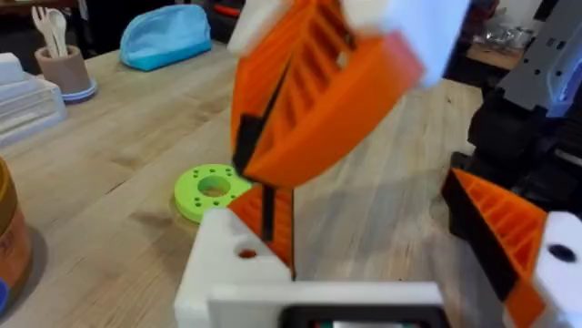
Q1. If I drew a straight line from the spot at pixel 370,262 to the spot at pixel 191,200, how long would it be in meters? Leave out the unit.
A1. 0.205

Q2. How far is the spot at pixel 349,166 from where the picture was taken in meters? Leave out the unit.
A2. 0.490

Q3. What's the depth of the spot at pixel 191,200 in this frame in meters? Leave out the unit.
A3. 0.363

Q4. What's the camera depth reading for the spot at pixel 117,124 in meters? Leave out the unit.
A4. 0.489

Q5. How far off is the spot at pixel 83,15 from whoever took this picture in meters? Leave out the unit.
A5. 2.424

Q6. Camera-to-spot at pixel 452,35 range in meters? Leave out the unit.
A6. 0.112

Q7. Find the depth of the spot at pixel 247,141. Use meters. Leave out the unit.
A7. 0.139

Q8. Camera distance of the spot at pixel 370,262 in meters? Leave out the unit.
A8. 0.355

